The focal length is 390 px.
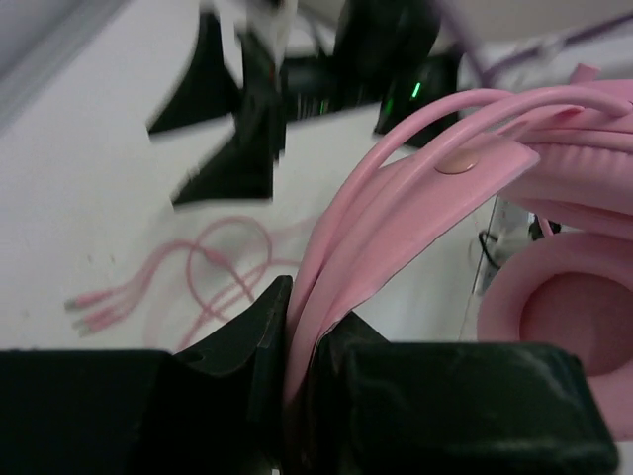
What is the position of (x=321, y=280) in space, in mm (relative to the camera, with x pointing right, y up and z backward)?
(1, -9, -96)

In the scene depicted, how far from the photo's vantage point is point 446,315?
58.3 centimetres

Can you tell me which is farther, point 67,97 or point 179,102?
point 67,97

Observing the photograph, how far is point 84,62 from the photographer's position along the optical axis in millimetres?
543

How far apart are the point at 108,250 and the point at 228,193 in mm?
262

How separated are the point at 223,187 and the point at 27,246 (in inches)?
12.49

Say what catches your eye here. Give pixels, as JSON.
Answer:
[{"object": "band", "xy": [297, 327]}]

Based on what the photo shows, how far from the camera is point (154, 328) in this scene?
469mm

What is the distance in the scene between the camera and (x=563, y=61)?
28.0 cm

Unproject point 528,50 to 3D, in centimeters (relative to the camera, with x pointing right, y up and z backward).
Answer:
(16.1, 14.8, -29.5)

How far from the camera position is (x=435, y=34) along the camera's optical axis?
274 millimetres

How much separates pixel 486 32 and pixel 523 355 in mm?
747

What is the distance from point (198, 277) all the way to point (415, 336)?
1.037 feet

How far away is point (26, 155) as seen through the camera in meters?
0.486

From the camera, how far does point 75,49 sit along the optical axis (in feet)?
1.794

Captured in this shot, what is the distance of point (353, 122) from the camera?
64.2cm

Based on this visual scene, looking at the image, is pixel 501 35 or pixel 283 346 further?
pixel 501 35

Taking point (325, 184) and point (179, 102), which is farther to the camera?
point (325, 184)
